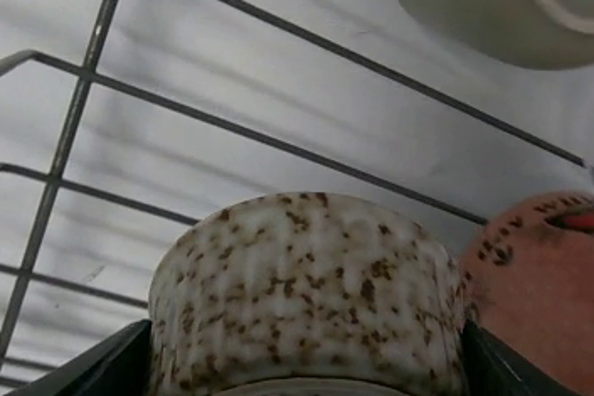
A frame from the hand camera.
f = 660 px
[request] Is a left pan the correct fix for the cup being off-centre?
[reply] no
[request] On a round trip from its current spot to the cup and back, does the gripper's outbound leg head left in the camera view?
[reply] no
